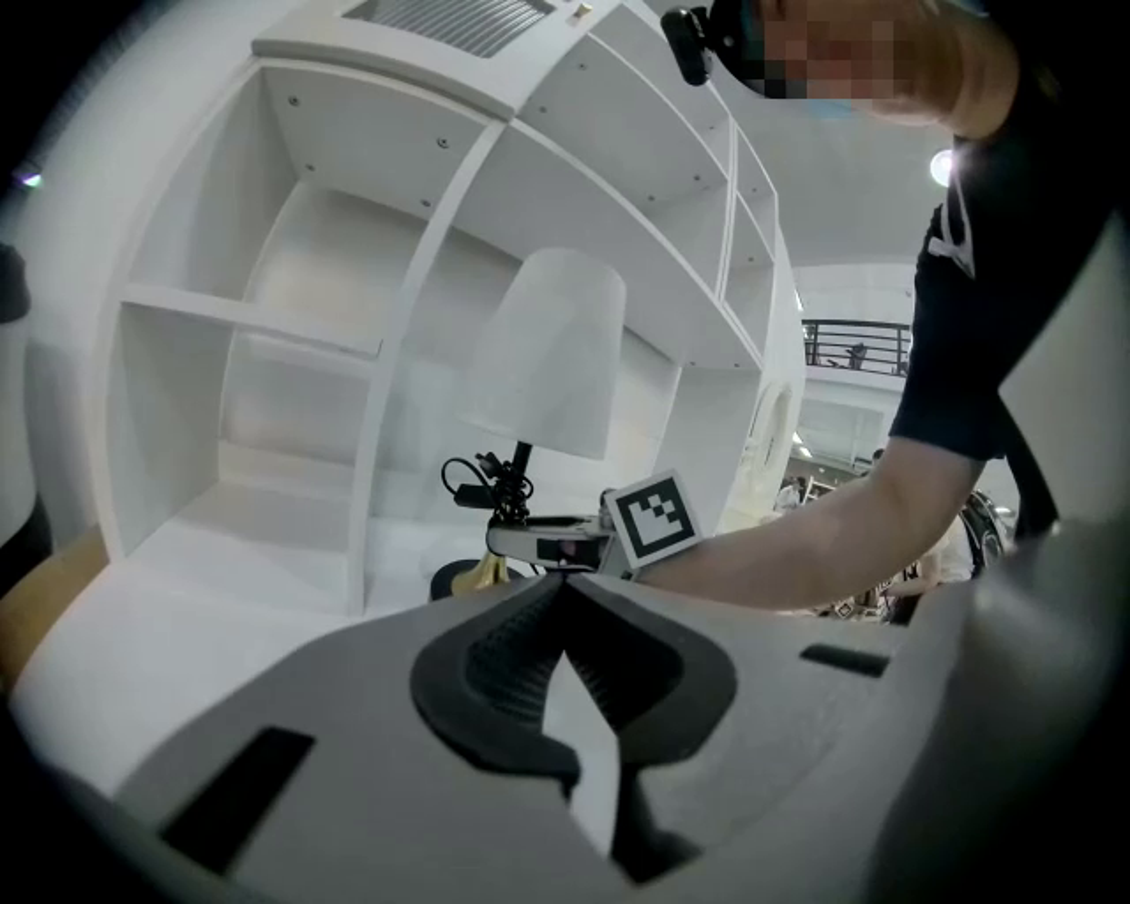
the lamp shade at (548, 354) width, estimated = 115 millimetres
depth at the lamp shade at (548, 354) = 191 millimetres
